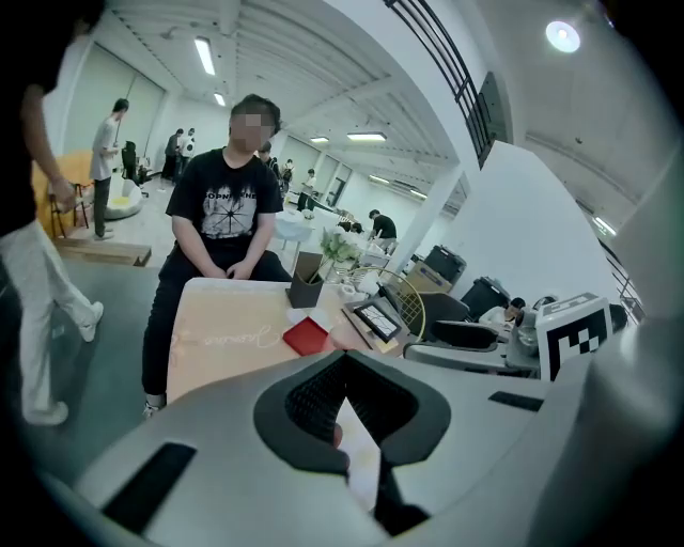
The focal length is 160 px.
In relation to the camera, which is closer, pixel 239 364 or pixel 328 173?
pixel 239 364

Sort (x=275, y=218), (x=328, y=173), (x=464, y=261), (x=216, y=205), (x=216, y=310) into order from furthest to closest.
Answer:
(x=328, y=173)
(x=464, y=261)
(x=275, y=218)
(x=216, y=205)
(x=216, y=310)

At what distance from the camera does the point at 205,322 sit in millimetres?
287

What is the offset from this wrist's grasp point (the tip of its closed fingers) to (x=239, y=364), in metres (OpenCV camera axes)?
(-0.211, 0.129, 0.149)

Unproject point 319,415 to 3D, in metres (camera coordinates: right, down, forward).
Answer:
(-0.014, 0.082, 0.073)

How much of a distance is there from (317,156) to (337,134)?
1.353 metres

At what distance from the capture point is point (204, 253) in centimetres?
51.6

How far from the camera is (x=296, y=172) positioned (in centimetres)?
473.2

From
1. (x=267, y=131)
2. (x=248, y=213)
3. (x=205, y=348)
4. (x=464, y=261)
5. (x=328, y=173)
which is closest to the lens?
(x=205, y=348)

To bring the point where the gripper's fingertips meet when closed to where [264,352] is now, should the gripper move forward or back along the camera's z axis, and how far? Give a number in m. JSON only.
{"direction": "forward", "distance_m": 0.198}

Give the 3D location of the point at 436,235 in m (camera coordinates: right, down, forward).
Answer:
(2.420, -0.957, 3.790)

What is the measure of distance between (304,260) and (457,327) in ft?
1.315

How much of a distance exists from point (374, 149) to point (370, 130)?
3.090 ft

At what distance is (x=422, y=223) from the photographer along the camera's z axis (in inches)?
92.41

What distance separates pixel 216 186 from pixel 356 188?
5545 mm

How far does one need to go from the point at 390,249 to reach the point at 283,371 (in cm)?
252.8

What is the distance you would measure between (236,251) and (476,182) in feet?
12.462

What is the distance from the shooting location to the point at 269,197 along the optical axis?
0.674 metres

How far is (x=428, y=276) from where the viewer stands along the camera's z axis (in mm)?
2079

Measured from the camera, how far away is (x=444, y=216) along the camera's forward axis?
12.248 ft

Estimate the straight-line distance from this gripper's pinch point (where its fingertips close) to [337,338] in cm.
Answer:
22.9

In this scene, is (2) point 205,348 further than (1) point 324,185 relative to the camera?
No

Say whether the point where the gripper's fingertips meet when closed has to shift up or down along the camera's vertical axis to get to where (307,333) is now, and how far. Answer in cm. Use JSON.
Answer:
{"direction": "down", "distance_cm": 10.8}

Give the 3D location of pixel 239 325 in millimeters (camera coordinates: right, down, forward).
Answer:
(-243, 125, 331)

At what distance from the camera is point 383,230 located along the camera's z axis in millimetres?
2904

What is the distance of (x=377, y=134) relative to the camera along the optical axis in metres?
2.305

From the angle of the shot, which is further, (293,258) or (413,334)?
(293,258)
